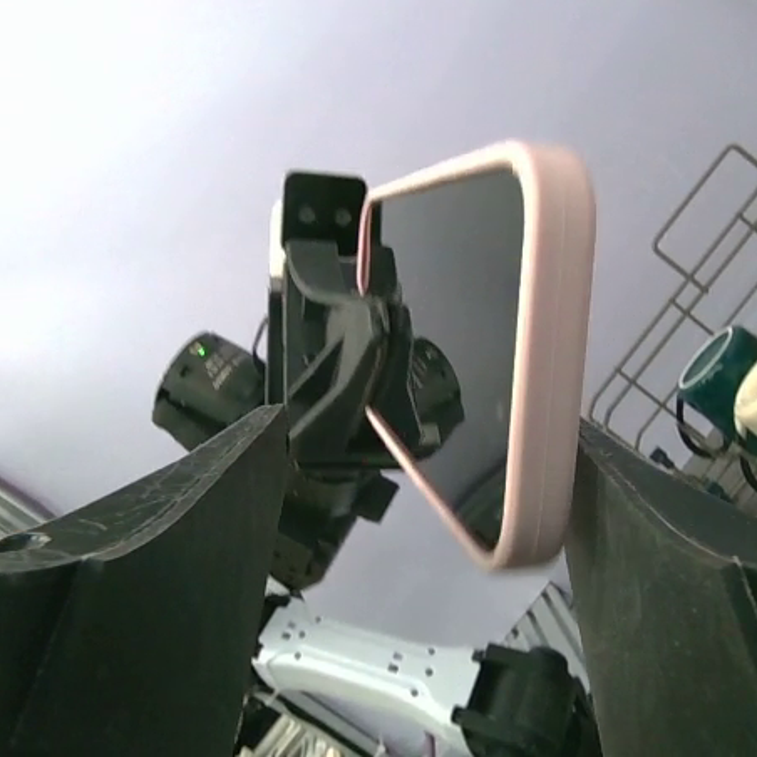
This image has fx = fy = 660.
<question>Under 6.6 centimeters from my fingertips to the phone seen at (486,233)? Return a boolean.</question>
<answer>true</answer>
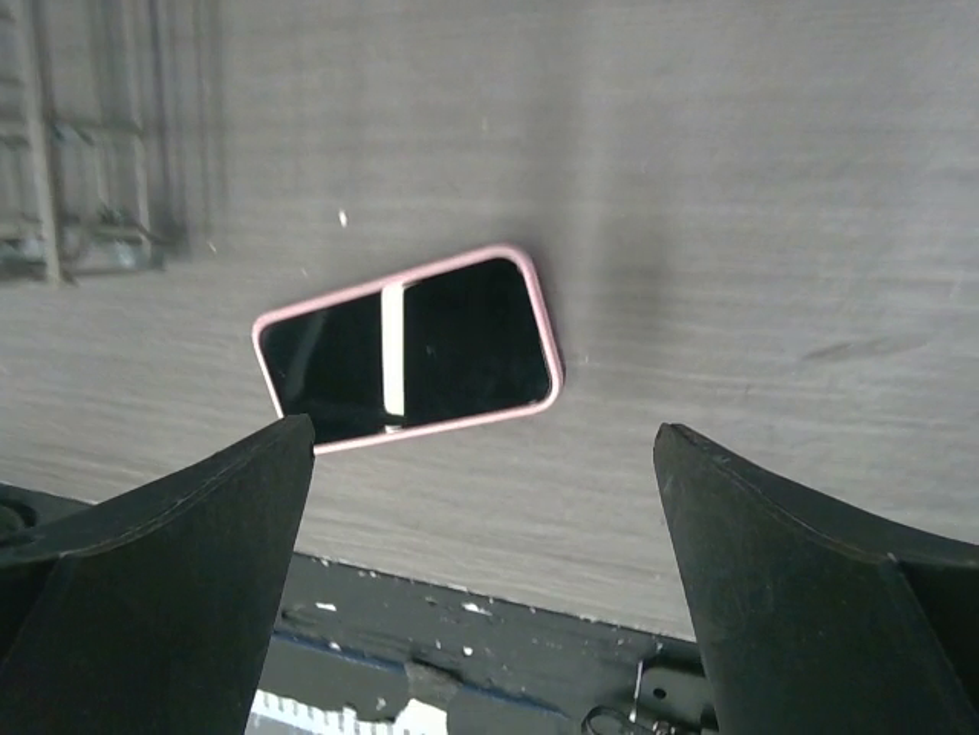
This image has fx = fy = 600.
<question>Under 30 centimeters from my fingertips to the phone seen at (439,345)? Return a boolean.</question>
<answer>true</answer>
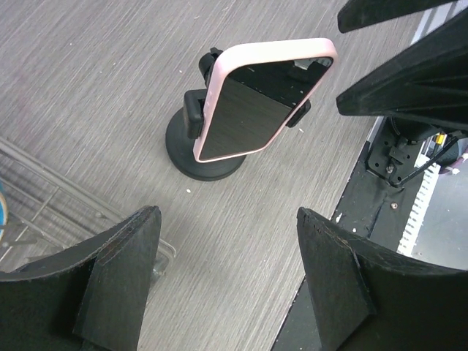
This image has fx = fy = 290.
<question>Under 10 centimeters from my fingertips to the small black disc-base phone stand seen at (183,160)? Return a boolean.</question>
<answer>false</answer>
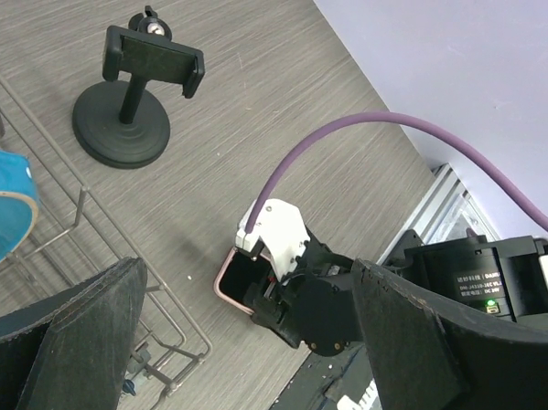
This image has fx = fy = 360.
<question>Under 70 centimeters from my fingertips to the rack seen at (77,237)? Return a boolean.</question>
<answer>true</answer>
